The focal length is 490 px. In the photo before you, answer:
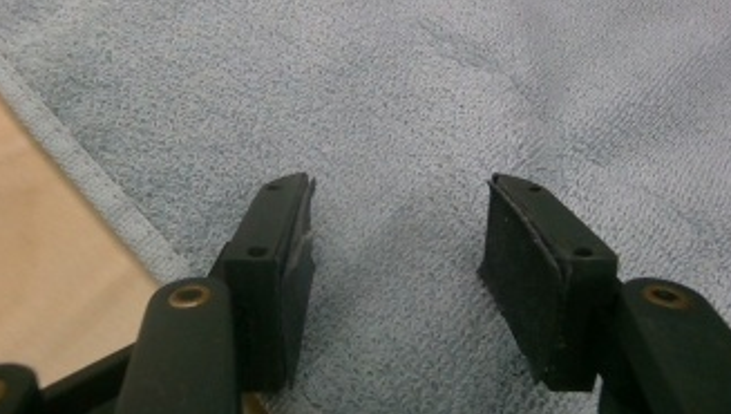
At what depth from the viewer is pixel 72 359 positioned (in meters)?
0.098

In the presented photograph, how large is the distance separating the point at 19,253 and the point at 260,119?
6.4 cm

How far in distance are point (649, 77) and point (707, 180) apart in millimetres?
46

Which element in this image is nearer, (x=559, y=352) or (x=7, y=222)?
(x=559, y=352)

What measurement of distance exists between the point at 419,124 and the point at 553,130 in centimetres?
4.3

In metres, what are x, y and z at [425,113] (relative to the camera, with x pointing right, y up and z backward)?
(0.018, 0.028, -0.142)

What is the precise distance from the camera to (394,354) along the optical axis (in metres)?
0.094

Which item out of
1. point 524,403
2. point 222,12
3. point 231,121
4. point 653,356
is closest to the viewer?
point 653,356

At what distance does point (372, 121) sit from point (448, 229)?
0.041 m

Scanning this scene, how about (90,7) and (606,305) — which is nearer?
(606,305)

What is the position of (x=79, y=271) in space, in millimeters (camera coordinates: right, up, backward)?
(-63, -14, -106)

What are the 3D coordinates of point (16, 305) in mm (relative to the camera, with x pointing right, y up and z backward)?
(-73, -21, -100)

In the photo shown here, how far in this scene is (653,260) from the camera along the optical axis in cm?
12.3

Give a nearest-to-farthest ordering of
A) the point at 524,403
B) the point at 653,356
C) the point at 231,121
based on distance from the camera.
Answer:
the point at 653,356 < the point at 524,403 < the point at 231,121

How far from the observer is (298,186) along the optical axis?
0.312ft

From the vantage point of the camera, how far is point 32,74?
11.9 cm

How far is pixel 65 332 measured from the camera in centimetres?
10.0

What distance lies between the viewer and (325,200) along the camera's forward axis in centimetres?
11.4

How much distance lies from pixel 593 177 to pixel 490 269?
0.199 ft

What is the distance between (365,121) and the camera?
13.6cm

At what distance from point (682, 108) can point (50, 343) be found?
197 mm

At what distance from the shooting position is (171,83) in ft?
0.428

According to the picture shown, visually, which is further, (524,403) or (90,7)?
(90,7)
